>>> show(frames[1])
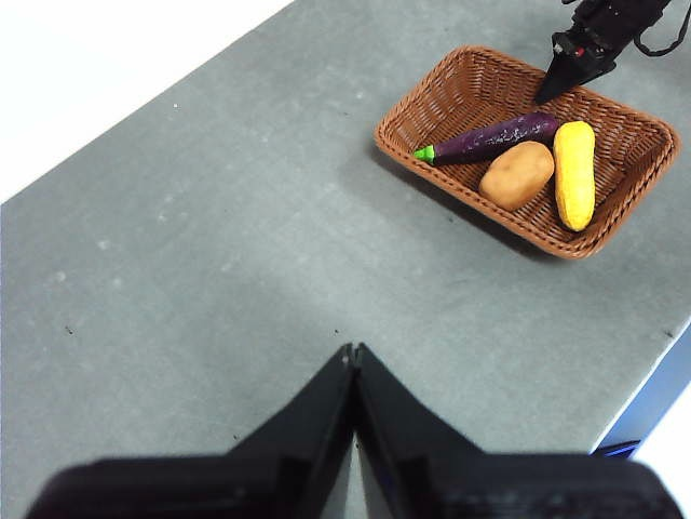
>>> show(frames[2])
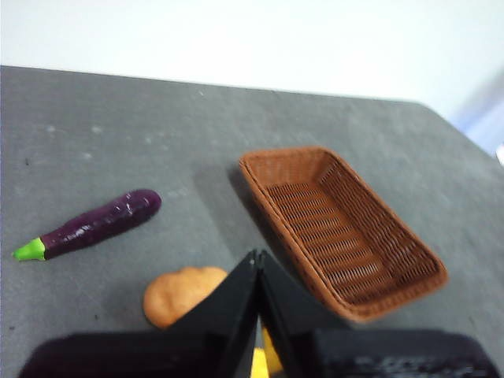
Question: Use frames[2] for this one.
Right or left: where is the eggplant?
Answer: left

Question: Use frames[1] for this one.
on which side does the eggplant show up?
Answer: right

